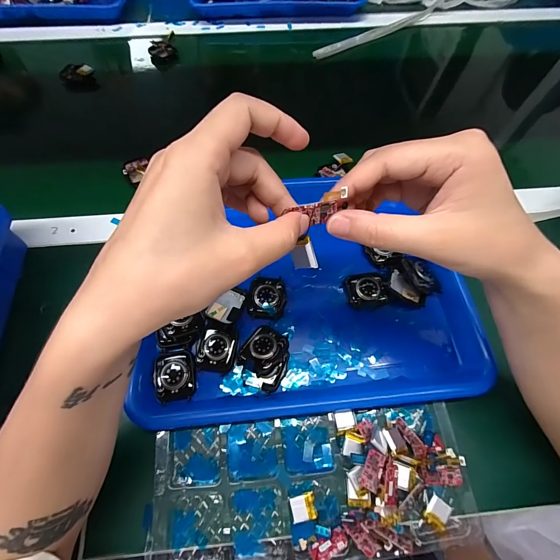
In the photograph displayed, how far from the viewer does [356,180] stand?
178mm

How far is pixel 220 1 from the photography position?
571mm

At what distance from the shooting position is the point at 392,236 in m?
0.172

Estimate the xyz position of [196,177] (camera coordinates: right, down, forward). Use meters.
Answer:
(-0.034, -0.042, 0.127)

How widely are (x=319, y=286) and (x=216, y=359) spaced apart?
0.428 feet

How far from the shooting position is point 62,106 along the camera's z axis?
142.8cm

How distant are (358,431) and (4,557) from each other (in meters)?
0.256

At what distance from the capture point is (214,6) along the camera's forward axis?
572 mm

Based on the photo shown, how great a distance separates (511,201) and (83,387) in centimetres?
23.6

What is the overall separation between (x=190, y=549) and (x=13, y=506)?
14.8cm

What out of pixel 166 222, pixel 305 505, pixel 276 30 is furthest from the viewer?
pixel 276 30

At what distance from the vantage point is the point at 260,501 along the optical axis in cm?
27.7

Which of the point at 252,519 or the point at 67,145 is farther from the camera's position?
the point at 67,145

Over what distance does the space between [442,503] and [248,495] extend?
0.162m

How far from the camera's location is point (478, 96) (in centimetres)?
169.1

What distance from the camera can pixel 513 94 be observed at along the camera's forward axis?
3.423ft

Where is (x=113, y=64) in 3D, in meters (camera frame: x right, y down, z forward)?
(-0.387, -0.501, 0.696)

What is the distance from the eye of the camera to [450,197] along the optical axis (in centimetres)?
17.0

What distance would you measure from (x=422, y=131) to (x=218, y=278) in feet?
7.481

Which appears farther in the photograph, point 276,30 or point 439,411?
point 276,30

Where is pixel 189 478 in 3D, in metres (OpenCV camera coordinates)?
(-0.081, 0.173, 0.281)

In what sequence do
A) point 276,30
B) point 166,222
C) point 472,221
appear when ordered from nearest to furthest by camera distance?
point 166,222 < point 472,221 < point 276,30

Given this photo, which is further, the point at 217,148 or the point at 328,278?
the point at 328,278
